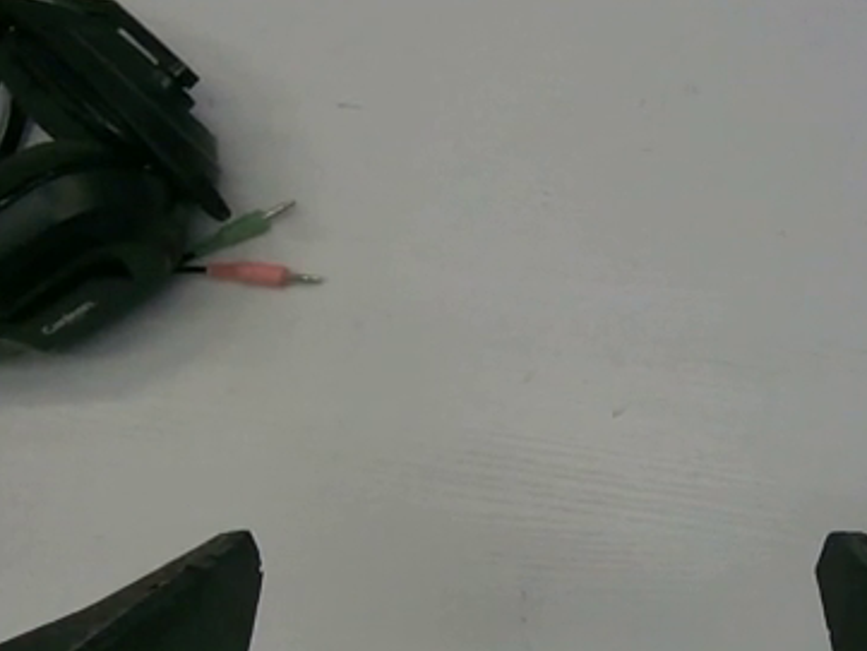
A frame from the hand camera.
Which way is the all-black padded headphones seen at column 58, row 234, left or right of the gripper jaws? left
What's the along-axis gap between the gripper tips and the all-black padded headphones, in cm? 17.9 cm
